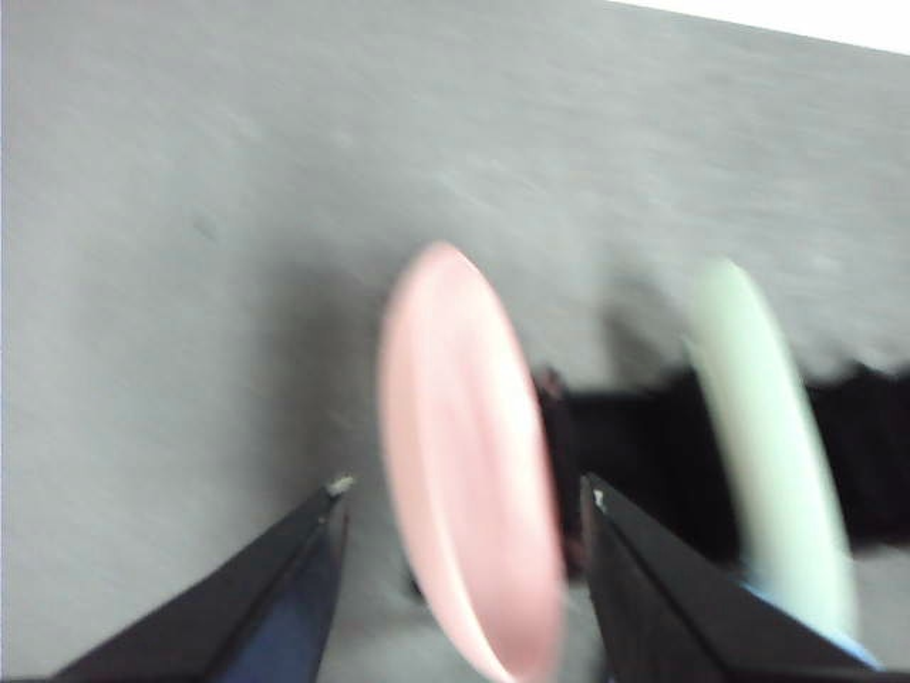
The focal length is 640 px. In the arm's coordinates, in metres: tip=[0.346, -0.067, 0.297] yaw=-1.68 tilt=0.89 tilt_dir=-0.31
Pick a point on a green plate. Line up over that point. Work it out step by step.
Green plate: pixel (761, 429)
Where the gripper would land: (353, 635)
Error right in the picture ≈ 0.147 m
Error up in the picture ≈ 0.064 m
Picture right, in the arm's axes = (cos(yaw), sin(yaw)) = (cos(-1.68), sin(-1.68)) = (-0.109, -0.994)
Picture up, in the arm's axes = (-sin(yaw), cos(yaw)) = (0.994, -0.109)
Move = error right × picture right + error up × picture up = 0.147 × (-0.109, -0.994) + 0.064 × (0.994, -0.109) = (0.048, -0.153) m
Target = tip + move = (0.346, -0.067) + (0.048, -0.153) = (0.394, -0.220) m
Distance to move = √(0.048² + (-0.153)²) = 0.160 m
Lined up already (within 0.02 m)? 0.160 ≥ 0.02, so no
